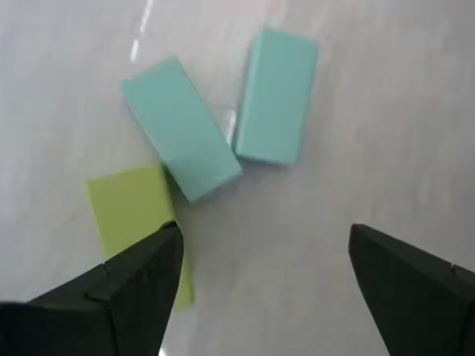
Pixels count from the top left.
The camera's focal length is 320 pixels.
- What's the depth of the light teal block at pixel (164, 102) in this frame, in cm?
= 13.9
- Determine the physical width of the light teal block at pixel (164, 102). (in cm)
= 2.8
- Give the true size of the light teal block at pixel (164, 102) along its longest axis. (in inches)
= 2.3
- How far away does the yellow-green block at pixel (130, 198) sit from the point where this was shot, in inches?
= 5.0
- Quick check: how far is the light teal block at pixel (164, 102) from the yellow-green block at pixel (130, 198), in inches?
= 1.7
